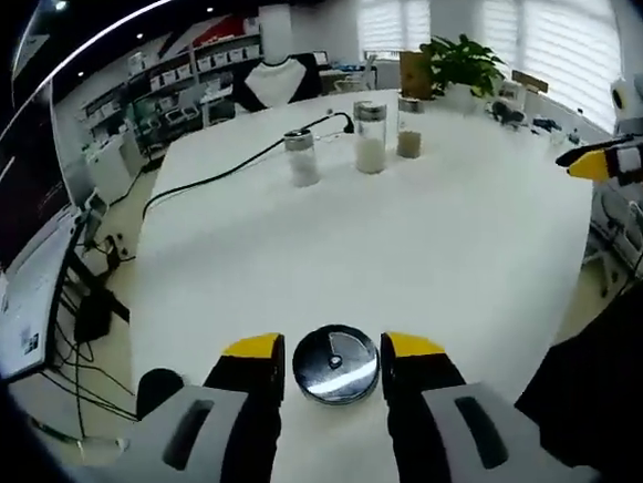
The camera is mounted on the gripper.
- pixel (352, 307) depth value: 0.22 metres
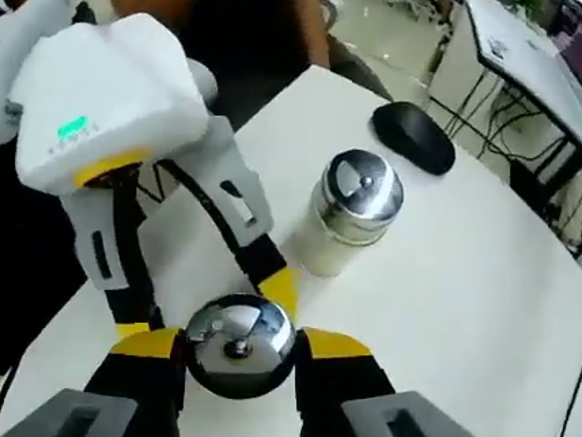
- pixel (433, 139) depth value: 0.27 metres
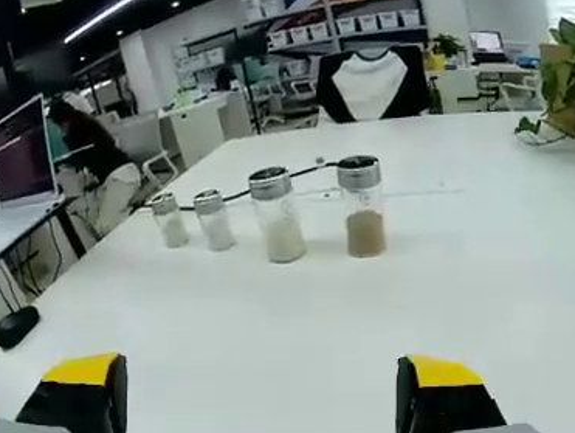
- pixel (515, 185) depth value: 0.50 metres
